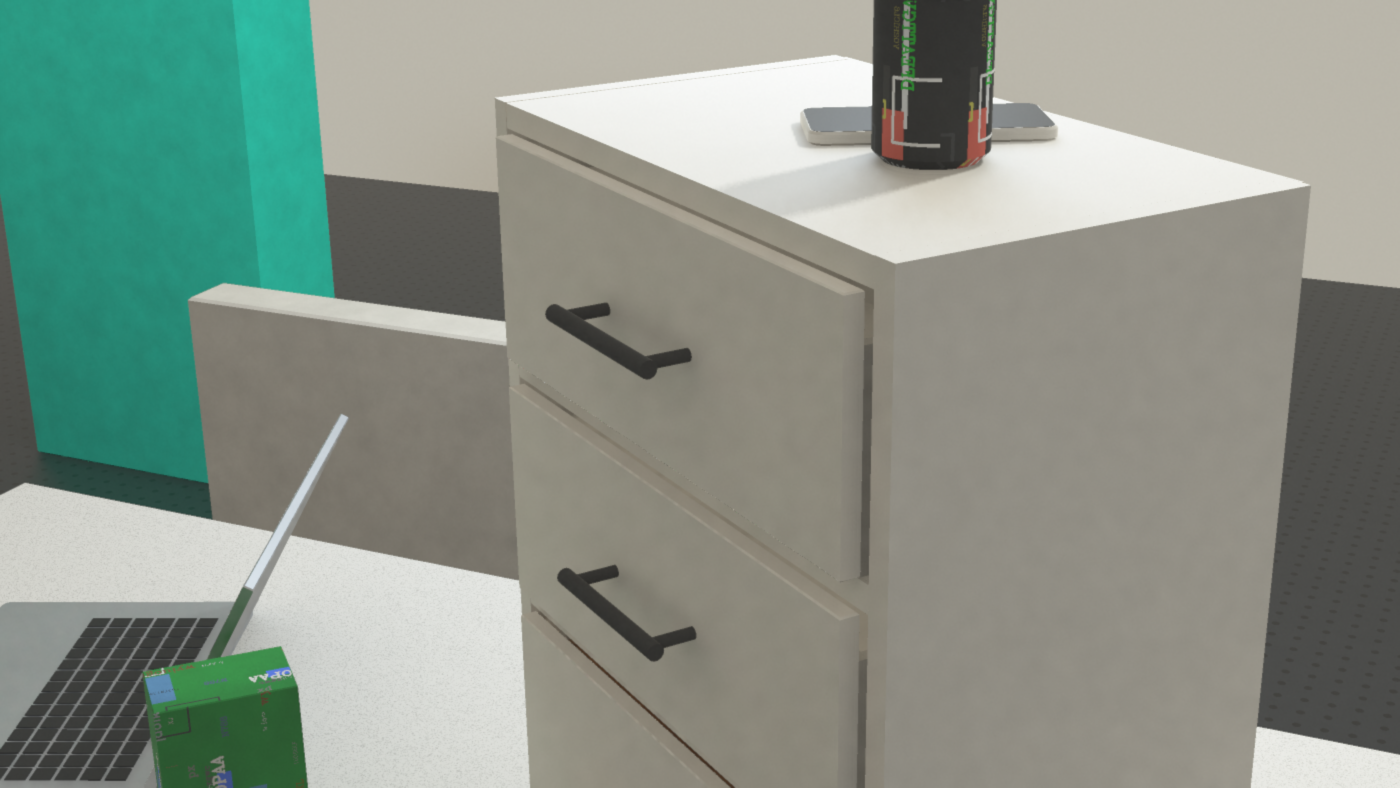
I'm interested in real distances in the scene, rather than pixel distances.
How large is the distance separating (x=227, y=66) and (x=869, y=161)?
2915mm

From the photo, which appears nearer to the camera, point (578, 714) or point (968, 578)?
point (968, 578)

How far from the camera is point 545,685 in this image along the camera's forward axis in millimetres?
1316

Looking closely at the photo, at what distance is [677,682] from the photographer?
3.707 ft

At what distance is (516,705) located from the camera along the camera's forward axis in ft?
5.08

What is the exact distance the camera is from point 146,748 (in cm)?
147.0

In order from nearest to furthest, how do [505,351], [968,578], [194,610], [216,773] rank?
[968,578] < [216,773] < [194,610] < [505,351]

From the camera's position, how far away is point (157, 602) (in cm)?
170.5

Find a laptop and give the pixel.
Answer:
(99, 666)

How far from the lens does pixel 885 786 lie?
3.174 feet

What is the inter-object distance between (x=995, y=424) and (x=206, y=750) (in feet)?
2.01

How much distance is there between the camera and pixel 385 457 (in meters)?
2.61

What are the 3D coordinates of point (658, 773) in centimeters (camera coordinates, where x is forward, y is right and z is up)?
(117.8, -2.6, -23.4)

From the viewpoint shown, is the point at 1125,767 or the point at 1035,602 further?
the point at 1125,767

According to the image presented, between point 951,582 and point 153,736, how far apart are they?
601 millimetres

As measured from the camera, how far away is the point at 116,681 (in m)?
1.57

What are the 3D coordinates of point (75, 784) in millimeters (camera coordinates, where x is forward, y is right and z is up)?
(1423, -465, -291)

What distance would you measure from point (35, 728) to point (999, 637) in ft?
2.84
